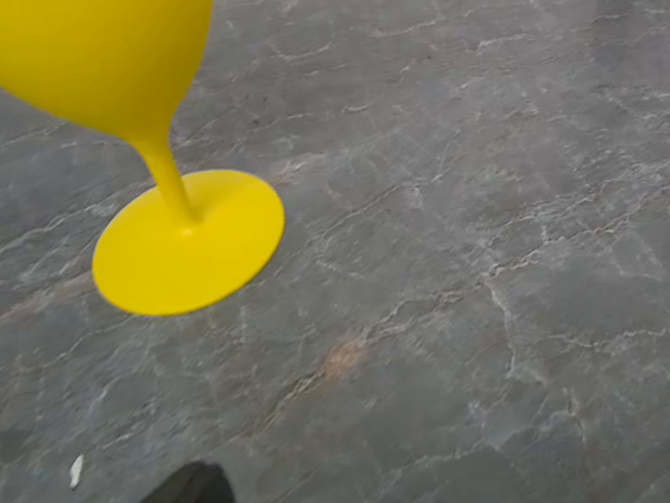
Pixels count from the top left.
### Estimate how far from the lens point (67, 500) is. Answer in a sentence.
Relative to the camera, point (67, 500) sits at a depth of 23.0 centimeters.

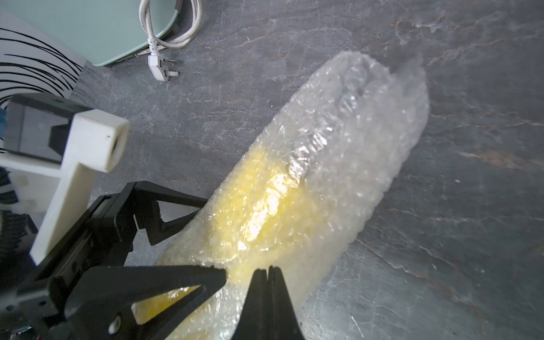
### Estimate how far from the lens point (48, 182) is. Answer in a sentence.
Relative to the camera, point (48, 182) sits at a depth of 11.5 centimeters.

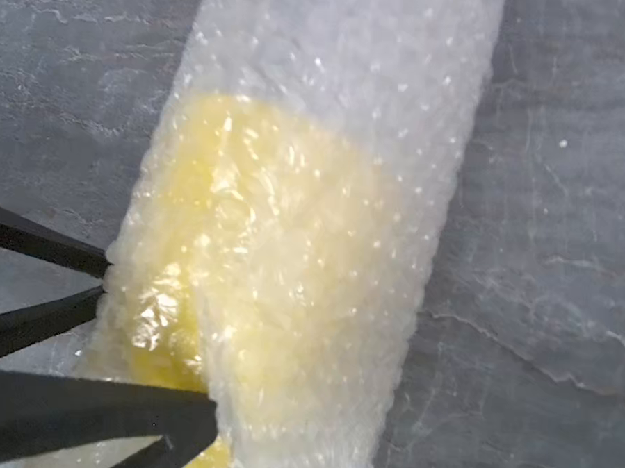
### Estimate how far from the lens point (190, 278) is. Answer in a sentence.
Relative to the camera, point (190, 278) sits at a depth of 12.6 centimeters.

